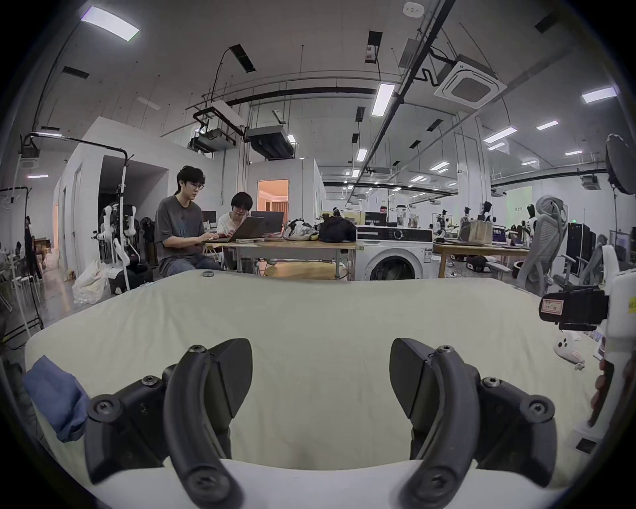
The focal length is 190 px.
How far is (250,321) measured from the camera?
493 mm

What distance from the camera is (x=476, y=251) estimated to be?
1144 millimetres

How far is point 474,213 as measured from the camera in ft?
15.378

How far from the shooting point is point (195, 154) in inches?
165.50

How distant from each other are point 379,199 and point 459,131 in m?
4.436

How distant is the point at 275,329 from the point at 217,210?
6.033 meters

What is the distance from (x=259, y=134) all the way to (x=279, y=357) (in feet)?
18.009

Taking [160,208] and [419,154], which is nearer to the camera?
[160,208]

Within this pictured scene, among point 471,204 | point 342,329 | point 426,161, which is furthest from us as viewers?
point 426,161

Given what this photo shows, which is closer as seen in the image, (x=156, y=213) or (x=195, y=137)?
(x=156, y=213)

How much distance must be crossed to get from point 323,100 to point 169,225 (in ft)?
20.386

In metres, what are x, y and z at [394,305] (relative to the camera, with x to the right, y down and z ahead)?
(0.276, 0.182, 0.632)

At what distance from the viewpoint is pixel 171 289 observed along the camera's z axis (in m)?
0.657

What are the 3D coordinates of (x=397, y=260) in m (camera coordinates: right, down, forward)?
(0.577, 0.038, 1.295)

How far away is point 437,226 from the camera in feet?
19.652

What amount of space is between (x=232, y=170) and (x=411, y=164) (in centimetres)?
730.8

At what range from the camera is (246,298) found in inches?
26.18

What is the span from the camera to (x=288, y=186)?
5.968m

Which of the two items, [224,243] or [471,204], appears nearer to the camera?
[224,243]

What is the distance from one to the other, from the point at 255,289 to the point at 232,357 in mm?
724

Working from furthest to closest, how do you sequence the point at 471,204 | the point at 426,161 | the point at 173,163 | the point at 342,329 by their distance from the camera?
the point at 426,161, the point at 471,204, the point at 173,163, the point at 342,329

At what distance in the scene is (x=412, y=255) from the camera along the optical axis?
1242 millimetres

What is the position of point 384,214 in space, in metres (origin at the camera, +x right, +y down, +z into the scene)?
(0.602, -0.364, 1.619)
